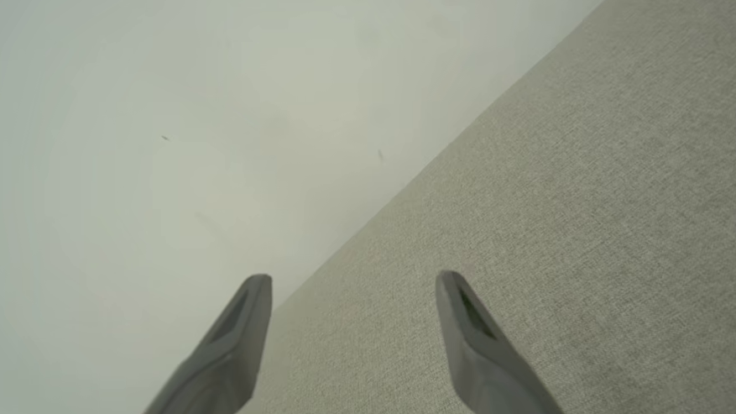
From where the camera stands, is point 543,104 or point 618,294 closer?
point 618,294

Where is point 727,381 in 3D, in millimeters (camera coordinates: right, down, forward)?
(121, 57, 124)

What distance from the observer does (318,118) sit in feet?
1.943

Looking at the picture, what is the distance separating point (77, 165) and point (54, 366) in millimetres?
513

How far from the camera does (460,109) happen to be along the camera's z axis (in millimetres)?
580

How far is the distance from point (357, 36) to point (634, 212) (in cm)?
43.5

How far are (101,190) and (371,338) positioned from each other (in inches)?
22.35

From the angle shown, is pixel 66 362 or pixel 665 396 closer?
pixel 665 396

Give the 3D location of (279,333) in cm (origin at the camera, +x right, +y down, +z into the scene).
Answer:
(-9.7, 14.1, 43.9)

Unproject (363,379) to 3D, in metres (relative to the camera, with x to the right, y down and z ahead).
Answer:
(-0.002, 0.117, 0.263)

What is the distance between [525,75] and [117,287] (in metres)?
0.746

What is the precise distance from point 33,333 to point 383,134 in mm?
815

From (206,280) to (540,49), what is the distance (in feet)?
2.061

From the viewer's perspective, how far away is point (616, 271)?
179 millimetres

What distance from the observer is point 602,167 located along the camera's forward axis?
0.745 feet

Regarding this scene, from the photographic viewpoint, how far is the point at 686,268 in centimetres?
15.8

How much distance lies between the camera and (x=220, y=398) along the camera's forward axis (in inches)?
2.92

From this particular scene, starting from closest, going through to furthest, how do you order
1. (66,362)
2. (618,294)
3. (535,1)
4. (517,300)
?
(618,294), (517,300), (535,1), (66,362)

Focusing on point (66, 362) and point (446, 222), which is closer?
point (446, 222)

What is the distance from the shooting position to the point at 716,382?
12.6cm

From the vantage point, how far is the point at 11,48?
0.562 metres

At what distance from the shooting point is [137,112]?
0.596m

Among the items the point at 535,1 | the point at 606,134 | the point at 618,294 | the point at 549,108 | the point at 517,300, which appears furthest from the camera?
the point at 535,1
